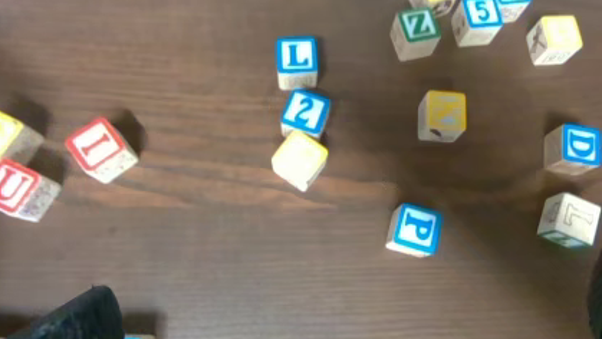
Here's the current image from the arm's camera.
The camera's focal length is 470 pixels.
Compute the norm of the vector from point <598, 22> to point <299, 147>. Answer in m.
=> 0.311
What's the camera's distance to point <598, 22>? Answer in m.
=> 0.403
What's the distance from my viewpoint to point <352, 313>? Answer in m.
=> 0.335
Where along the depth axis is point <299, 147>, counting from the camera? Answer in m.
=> 0.335
